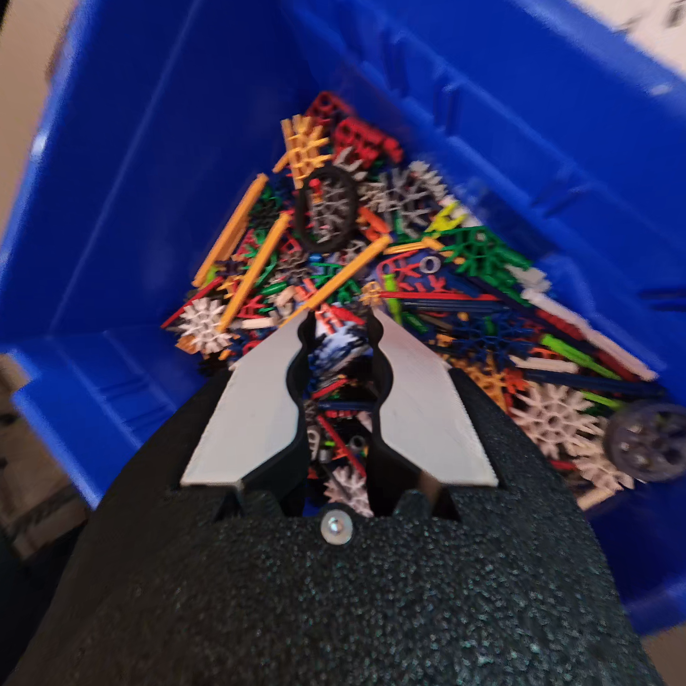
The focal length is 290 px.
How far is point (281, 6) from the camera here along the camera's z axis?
120 millimetres

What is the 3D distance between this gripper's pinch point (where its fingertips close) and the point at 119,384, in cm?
13.3

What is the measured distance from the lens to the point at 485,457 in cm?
6.7

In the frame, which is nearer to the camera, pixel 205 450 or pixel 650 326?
pixel 205 450

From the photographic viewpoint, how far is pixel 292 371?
0.309 feet

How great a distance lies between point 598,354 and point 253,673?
16.7 cm

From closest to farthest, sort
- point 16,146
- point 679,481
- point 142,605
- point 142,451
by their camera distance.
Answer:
point 142,605 → point 142,451 → point 679,481 → point 16,146

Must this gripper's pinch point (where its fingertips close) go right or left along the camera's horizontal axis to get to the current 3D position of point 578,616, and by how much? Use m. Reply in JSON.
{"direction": "right", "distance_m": 0.035}

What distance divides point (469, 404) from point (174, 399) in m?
0.171

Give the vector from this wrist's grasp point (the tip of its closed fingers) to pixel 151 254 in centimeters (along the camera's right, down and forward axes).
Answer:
(-10.9, -3.5, 1.2)

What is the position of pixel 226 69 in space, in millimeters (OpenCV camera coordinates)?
(-50, -117, 123)

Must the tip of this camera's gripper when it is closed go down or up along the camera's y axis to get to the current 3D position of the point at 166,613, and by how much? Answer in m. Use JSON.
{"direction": "down", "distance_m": 0.055}

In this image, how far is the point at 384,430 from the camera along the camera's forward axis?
2.90 inches

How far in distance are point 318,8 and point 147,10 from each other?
59 mm

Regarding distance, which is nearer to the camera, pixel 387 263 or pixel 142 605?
pixel 142 605

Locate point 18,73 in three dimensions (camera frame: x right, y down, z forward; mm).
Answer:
(-271, -225, 240)

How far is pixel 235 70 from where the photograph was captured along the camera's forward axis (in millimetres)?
126

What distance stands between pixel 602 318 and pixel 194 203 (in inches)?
8.21

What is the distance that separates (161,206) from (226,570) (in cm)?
16.4

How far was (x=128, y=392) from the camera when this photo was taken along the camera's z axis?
163 mm

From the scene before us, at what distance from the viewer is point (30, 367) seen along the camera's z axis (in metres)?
0.142

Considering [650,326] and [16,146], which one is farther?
[16,146]

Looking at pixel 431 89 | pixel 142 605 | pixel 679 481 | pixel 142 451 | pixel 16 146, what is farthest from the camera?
pixel 16 146

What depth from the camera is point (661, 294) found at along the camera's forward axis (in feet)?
0.287

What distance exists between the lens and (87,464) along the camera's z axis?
130 mm

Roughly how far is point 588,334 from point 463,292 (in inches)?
2.32

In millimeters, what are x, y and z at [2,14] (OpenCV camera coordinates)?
(-729, -703, 616)
